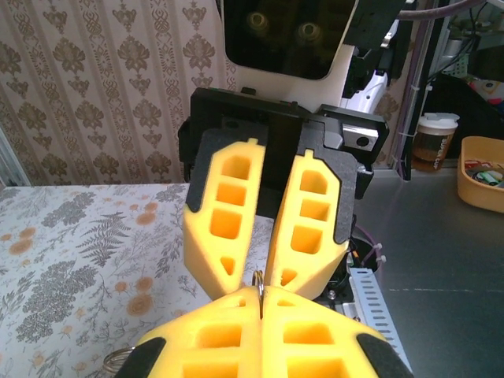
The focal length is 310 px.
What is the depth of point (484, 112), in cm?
100.7
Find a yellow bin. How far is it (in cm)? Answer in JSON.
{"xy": [478, 194], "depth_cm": 63.3}
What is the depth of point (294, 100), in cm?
15.5
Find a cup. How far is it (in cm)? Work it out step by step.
Pixel: (436, 126)
Edge pixels: (425, 170), (441, 113)
Apparent span = √((441 − 425)² + (170 − 113)²) = 59 px
Actual span ≈ 14.2 cm
Depth = focal length × actual span ÷ apparent span = 310 × 14.2 ÷ 59 = 74.6 cm
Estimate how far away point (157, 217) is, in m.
0.662
